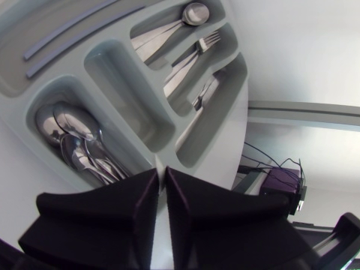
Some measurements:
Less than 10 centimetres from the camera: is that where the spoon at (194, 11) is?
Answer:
no
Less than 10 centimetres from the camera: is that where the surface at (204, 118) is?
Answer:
no
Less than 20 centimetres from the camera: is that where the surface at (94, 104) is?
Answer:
yes
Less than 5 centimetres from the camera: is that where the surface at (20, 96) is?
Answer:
no
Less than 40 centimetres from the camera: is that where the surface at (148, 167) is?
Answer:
yes
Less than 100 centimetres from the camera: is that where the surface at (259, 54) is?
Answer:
yes
